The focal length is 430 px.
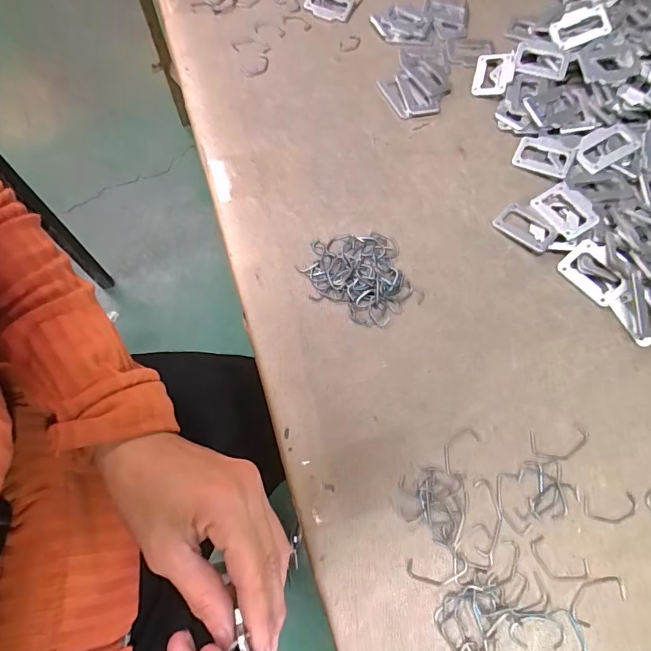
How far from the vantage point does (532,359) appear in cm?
34.0

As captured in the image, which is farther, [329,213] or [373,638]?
[329,213]

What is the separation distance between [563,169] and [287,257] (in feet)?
0.899

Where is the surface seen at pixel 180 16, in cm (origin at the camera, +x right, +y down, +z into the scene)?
(-15.6, -33.3, 46.7)

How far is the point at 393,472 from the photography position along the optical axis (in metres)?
0.308

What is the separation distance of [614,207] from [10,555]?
0.504m

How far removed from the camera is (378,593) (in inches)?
11.08

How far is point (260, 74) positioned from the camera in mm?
431

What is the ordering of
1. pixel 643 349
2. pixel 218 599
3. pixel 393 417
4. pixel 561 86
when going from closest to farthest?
pixel 218 599 → pixel 393 417 → pixel 643 349 → pixel 561 86

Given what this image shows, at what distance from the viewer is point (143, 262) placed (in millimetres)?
1253

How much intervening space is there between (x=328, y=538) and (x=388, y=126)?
370mm

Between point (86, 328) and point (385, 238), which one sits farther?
point (385, 238)

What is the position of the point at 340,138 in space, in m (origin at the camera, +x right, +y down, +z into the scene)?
(0.014, -0.176, 0.408)

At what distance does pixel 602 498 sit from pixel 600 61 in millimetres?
417

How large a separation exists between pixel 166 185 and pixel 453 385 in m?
1.213

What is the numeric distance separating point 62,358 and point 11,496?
0.278 feet

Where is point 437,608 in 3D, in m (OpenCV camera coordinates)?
(0.072, 0.182, 0.279)

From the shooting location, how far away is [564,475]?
1.023 feet

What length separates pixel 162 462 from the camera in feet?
0.749

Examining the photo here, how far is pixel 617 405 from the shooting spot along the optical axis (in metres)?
0.332

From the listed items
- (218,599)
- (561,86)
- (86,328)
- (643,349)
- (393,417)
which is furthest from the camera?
(561,86)

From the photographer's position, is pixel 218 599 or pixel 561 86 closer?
pixel 218 599

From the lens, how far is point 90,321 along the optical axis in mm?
274
